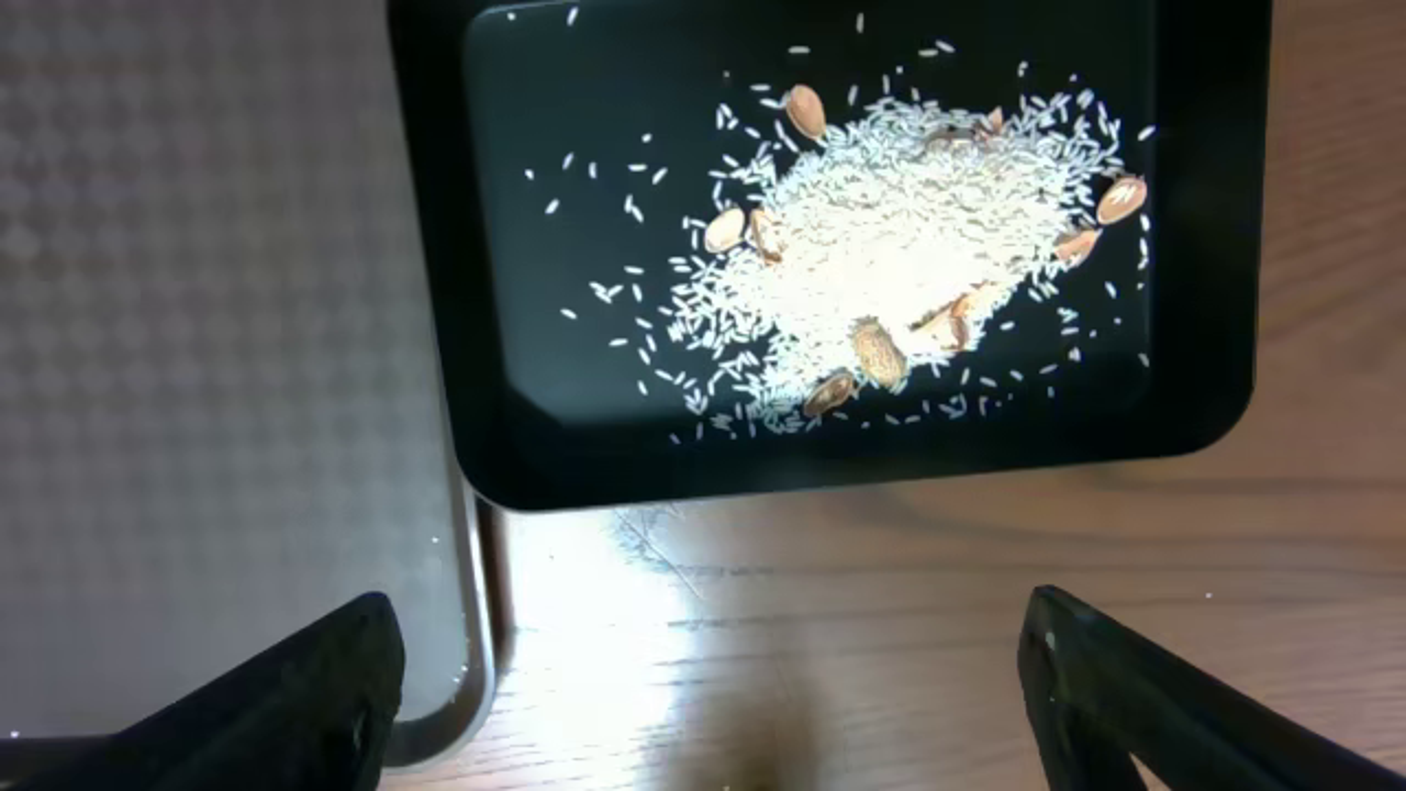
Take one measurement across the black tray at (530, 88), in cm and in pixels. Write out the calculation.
Physical size ~ 27.5 cm
Edges: (427, 254), (1257, 254)
Apparent size = 1257 - 427 = 830 px
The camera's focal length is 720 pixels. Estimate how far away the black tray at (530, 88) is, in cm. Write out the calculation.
Distance = focal length * physical size / apparent size = 720 * 27.5 / 830 = 23.9 cm
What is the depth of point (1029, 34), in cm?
25.3
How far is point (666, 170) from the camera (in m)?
0.263
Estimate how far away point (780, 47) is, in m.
0.255
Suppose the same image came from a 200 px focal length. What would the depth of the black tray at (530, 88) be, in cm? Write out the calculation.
Distance = focal length * physical size / apparent size = 200 * 27.5 / 830 = 6.6 cm
